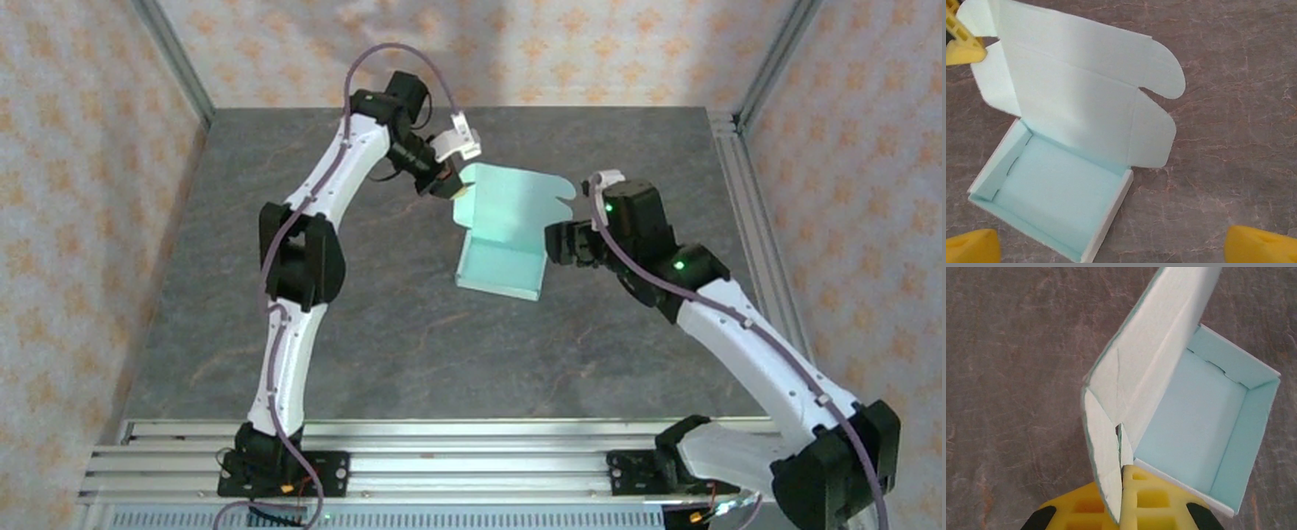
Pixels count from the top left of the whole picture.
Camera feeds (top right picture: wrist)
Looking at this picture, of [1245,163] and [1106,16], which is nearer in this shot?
[1245,163]

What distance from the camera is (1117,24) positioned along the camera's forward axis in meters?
0.419

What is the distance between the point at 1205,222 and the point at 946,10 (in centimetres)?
31.6

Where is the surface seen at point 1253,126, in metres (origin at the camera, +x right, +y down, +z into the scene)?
(0.157, -0.006, 0.326)

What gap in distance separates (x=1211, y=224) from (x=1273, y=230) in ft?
0.203

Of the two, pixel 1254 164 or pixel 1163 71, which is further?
pixel 1254 164

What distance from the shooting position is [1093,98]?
9.21 inches

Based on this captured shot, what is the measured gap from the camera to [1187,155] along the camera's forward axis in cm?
31.8

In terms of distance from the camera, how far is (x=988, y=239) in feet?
0.274

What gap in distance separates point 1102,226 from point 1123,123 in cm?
10.7

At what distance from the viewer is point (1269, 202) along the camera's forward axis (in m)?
0.288

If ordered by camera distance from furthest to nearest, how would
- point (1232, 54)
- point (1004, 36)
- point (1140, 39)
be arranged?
point (1232, 54), point (1004, 36), point (1140, 39)

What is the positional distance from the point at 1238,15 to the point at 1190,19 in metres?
0.068

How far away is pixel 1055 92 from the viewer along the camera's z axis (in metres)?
0.253

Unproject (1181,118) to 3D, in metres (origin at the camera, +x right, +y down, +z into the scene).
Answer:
(0.074, -0.016, 0.340)

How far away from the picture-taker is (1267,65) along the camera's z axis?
360mm

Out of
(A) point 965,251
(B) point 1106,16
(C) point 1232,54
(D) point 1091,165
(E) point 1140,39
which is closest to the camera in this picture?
(A) point 965,251

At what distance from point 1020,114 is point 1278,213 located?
0.304m

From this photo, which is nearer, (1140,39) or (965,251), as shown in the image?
(965,251)

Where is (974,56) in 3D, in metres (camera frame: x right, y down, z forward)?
(-0.138, -0.070, 0.244)

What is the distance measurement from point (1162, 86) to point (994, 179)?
23.3cm

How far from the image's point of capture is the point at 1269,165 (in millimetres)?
304

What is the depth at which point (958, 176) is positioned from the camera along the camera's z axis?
0.336 m
